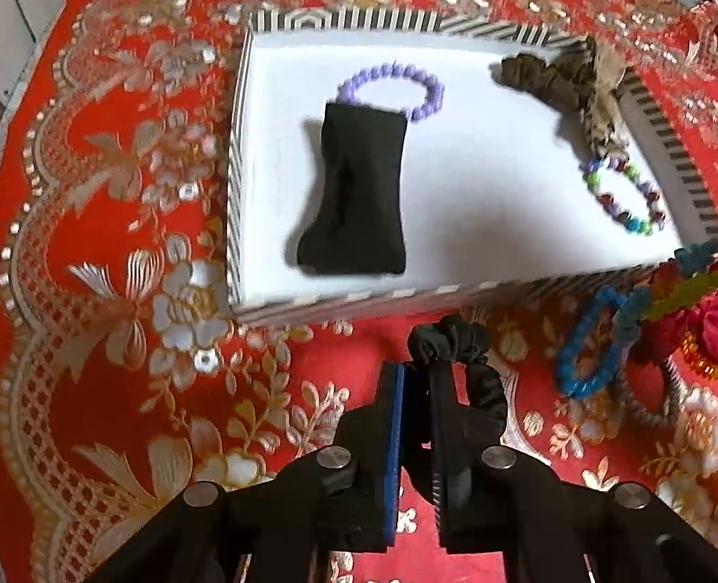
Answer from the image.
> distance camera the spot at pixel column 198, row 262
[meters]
around 0.224 meters
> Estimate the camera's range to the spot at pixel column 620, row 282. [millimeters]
around 224 millimeters
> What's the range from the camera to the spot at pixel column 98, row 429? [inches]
around 7.3 inches
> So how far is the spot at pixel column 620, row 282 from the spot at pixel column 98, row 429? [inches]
around 12.0 inches
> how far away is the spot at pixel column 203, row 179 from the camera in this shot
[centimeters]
around 24.4 centimeters
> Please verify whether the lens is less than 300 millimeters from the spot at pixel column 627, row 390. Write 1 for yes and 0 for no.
1
